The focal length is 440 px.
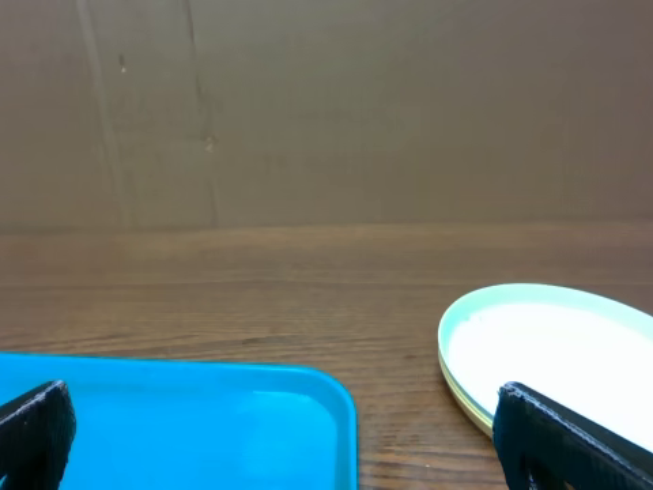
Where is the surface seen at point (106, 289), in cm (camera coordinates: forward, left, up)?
(48.7, 25.5, -5.1)

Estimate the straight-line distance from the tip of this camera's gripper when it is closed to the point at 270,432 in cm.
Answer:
23.6

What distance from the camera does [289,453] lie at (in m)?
0.292

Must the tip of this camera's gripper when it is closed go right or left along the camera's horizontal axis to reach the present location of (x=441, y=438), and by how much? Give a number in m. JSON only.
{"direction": "right", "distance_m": 0.086}

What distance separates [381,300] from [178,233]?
32.5 cm

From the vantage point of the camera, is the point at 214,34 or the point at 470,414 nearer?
the point at 470,414

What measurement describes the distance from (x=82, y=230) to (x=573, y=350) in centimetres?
64.1

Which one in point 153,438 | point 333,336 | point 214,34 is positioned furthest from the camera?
point 214,34

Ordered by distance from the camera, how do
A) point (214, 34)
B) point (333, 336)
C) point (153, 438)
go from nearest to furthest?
1. point (153, 438)
2. point (333, 336)
3. point (214, 34)

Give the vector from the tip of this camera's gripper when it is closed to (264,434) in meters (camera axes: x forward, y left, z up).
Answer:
(0.210, 0.034, -0.098)

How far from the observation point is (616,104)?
1.842 feet

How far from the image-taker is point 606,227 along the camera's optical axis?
59.5cm

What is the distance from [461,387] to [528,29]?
0.430 meters

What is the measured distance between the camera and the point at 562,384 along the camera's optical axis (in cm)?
34.6

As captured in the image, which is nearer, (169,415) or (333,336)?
(169,415)

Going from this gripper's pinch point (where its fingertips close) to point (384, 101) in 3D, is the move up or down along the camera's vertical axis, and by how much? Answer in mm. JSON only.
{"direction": "up", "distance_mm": 215}

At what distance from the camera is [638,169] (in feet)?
1.950

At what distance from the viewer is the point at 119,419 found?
31.5cm

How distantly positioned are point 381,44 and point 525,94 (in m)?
0.186

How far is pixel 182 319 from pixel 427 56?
1.362 feet

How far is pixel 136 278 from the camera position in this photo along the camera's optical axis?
0.508m

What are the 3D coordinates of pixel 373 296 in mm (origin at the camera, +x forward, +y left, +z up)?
(465, -47, -53)

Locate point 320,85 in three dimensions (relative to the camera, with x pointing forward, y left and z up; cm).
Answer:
(55.5, 0.9, 20.1)

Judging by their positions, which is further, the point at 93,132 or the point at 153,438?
the point at 93,132

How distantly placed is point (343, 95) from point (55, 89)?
0.388 metres

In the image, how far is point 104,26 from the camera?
20.72 inches

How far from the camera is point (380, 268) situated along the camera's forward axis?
1.690 ft
